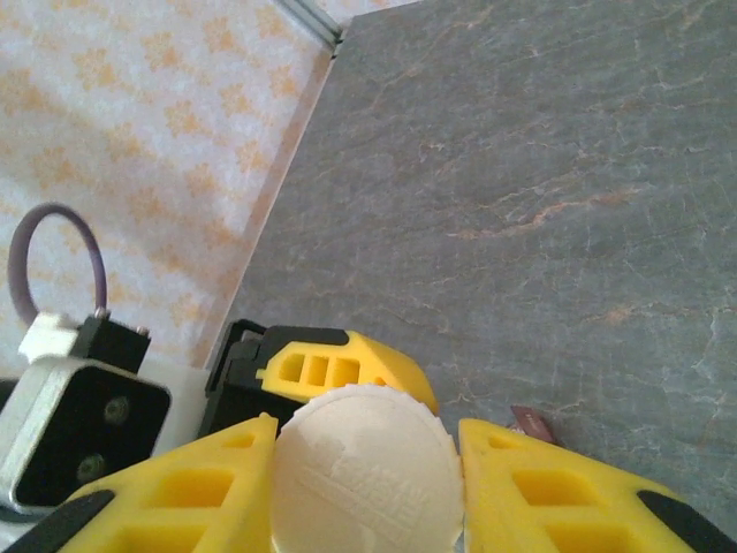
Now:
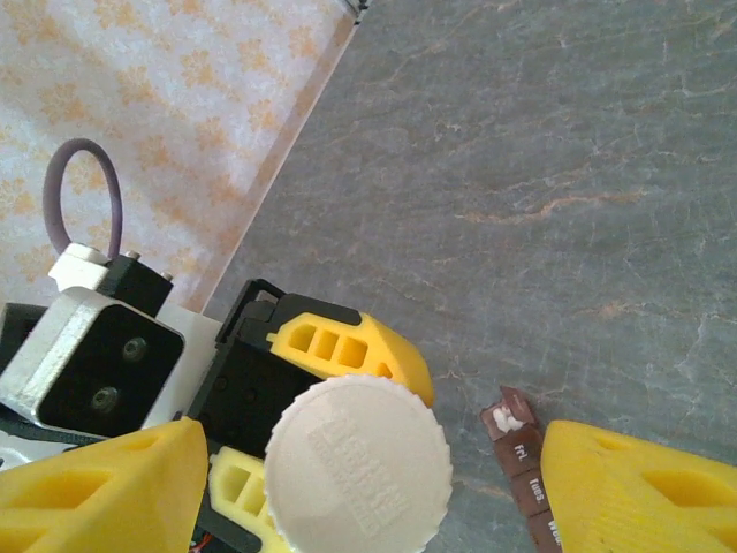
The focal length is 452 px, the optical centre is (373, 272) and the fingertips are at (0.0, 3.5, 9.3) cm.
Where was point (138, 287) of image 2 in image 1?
[113, 346]
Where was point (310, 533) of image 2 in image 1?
out of view
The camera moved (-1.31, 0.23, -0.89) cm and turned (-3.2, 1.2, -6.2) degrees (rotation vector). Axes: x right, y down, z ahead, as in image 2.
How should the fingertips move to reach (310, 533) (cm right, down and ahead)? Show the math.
Same point in image 1: out of view, so can't triangulate
Depth ≈ 9.1 cm
Right of the camera = (x − centre x) × depth / focal length = (310 − 373) × 9.1 / 452 = -1.3 cm
Down from the camera = (y − centre y) × depth / focal length = (533 − 272) × 9.1 / 452 = 5.3 cm
Offset = (right, down, depth) − fingertips = (-1.3, 5.3, 9.1) − (0.0, 3.5, 9.3) = (-1.3, 1.8, -0.2) cm
Between the fingers? maybe
